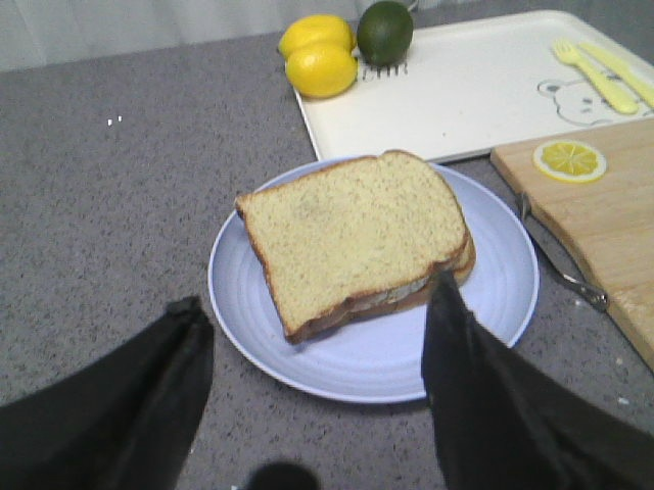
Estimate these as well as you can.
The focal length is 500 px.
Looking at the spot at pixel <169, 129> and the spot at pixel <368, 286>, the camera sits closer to the spot at pixel <368, 286>.
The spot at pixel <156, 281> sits 385 millimetres from the camera.
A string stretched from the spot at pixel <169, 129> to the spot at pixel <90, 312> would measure 239 millimetres.
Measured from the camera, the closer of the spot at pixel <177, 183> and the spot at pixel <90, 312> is the spot at pixel <90, 312>.
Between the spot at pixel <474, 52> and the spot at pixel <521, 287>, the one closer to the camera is the spot at pixel <521, 287>.
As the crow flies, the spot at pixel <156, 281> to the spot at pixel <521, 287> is 264 millimetres.
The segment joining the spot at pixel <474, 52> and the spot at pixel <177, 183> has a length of 387 millimetres.
